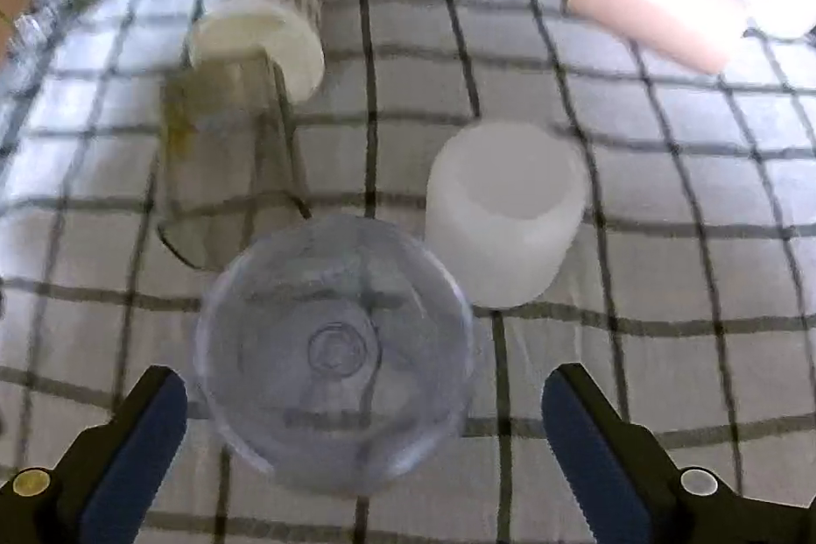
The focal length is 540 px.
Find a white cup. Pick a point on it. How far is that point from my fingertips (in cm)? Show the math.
Where the fingertips would meet: at (366, 376), depth ≈ 12.9 cm
White cup: at (504, 208), depth ≈ 18.9 cm
Ahead = object depth - fingertip depth = 18.9 - 12.9 = 6.0 cm
Right of the fingertips ≈ 5.0 cm
Down from the fingertips ≈ -4.3 cm
Distance = √(ahead² + right² + down²) = √(6.0² + 5.0² + (-4.3)²) = 8.9 cm
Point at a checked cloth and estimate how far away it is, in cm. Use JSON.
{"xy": [706, 257], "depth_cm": 23.2}
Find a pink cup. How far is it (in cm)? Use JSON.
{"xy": [654, 6], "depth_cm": 25.8}
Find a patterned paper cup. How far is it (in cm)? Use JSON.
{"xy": [267, 20], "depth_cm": 24.9}
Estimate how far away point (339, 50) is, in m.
0.317
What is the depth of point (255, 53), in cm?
25.1
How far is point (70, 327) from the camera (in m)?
0.250
